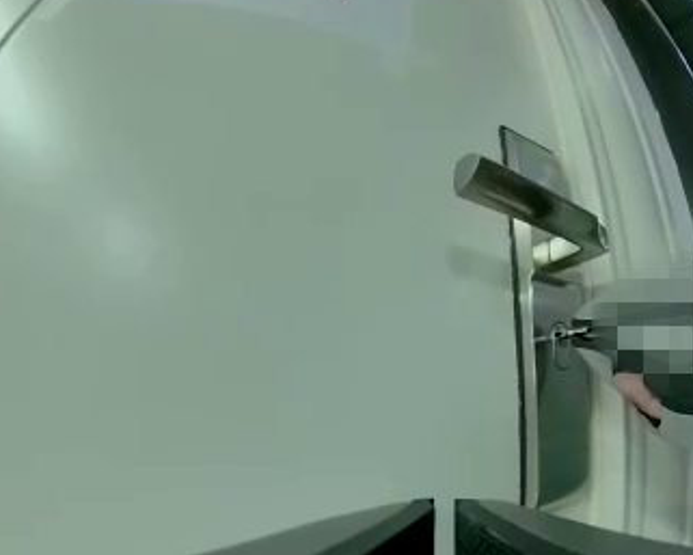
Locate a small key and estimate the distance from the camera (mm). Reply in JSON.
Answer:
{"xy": [560, 335], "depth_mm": 208}

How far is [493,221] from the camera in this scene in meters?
0.23

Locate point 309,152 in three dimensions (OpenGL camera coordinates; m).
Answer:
(-0.024, 0.076, -0.205)

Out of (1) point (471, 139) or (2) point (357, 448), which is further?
(1) point (471, 139)

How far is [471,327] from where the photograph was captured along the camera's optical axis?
196mm

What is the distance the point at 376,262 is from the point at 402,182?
6.2cm

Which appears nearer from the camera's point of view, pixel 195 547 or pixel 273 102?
pixel 195 547

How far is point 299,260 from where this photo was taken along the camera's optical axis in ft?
0.59

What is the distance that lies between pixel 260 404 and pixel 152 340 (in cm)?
5.9

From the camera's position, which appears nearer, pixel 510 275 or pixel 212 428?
pixel 212 428

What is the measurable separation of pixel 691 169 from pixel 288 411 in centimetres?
65.6

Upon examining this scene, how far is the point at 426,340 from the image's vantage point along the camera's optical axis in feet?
0.61

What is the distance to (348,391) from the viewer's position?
0.538 ft

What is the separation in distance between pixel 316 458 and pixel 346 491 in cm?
2.4

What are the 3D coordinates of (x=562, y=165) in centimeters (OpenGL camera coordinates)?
(20.6, 12.3, -28.0)

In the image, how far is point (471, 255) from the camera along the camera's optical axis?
8.41 inches

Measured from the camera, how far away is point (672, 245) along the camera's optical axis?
0.23m

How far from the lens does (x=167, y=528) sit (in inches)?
4.82
